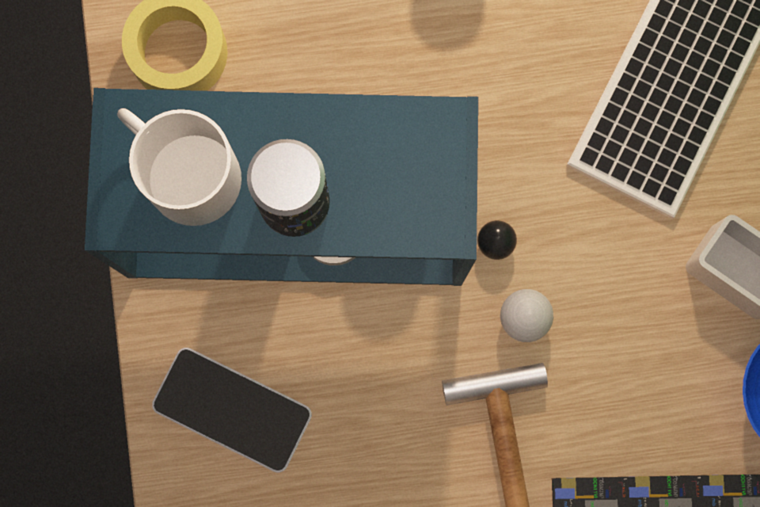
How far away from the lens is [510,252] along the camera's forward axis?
1386 mm

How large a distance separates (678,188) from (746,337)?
17.7 cm

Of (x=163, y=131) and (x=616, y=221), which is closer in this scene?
(x=163, y=131)

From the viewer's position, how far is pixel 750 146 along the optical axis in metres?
1.434

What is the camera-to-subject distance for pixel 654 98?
1424 mm

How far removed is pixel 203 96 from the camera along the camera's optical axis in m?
1.222

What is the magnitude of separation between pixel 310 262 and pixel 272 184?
324 millimetres

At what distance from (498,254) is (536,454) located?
0.218 meters

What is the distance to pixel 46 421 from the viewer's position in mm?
2174

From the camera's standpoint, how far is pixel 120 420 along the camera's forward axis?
85.61 inches

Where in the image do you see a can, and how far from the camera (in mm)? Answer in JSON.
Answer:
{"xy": [289, 187], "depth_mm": 1086}

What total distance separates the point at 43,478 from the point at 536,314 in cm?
113.2

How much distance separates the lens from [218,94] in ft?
4.011

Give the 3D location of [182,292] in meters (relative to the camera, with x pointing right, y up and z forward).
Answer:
(-0.215, -0.043, 1.409)

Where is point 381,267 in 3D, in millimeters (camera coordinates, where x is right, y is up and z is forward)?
(2, -15, 1402)

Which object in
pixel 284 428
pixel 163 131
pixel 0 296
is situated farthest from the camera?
pixel 0 296

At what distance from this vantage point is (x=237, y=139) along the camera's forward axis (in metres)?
1.217

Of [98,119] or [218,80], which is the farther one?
[218,80]
